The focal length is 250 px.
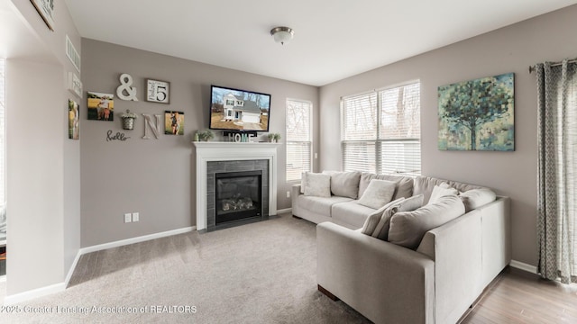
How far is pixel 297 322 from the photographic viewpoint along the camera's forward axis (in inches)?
73.6

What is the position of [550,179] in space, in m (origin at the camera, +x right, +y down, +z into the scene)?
(2.62, 0.18, 2.46)

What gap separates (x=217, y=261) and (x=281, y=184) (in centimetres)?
234

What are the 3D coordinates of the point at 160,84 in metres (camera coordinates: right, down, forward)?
(-1.88, -1.14, 3.61)

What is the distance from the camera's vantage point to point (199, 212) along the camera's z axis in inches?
155

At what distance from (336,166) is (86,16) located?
14.3 feet

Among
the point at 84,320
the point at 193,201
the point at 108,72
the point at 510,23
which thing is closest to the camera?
the point at 84,320

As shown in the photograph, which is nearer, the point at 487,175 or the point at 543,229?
the point at 543,229

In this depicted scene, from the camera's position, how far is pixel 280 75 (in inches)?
183

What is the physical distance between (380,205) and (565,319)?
1946 mm

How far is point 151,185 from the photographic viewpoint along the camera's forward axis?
3590 mm

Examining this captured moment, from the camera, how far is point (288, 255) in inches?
121

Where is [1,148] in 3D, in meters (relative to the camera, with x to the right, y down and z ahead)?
(-3.14, -0.15, 2.69)

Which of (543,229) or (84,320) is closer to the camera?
(84,320)

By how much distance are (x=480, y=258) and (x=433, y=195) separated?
1.01 meters

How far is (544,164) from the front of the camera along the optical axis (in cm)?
249

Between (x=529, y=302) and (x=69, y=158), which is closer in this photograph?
(x=529, y=302)

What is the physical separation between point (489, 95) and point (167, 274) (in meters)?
4.18

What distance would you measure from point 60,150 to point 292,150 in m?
3.65

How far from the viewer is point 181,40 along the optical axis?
125 inches

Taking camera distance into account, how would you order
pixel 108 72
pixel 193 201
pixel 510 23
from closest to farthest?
pixel 510 23, pixel 108 72, pixel 193 201

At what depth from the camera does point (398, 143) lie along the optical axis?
4.08m

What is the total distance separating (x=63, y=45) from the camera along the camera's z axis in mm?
2332
